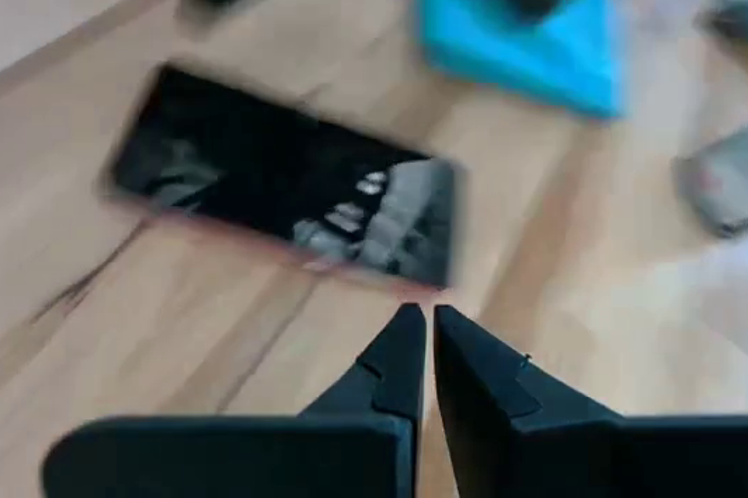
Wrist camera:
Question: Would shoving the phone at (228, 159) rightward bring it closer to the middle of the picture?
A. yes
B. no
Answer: A

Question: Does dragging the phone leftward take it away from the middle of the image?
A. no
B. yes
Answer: B

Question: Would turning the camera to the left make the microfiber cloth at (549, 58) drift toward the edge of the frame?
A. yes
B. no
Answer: A

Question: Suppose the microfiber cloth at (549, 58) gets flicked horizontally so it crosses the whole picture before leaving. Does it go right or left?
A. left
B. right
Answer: A

